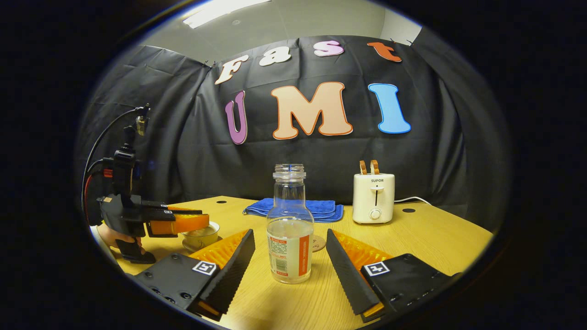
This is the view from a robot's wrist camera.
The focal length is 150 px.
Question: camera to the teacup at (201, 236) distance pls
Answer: 0.207 m.

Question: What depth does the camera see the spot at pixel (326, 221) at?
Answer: 0.435 m.

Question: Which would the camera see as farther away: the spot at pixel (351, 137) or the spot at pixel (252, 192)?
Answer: The spot at pixel (252, 192).

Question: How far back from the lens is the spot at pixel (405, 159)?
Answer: 0.506 m.

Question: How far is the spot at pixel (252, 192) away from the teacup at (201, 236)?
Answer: 0.572 m.

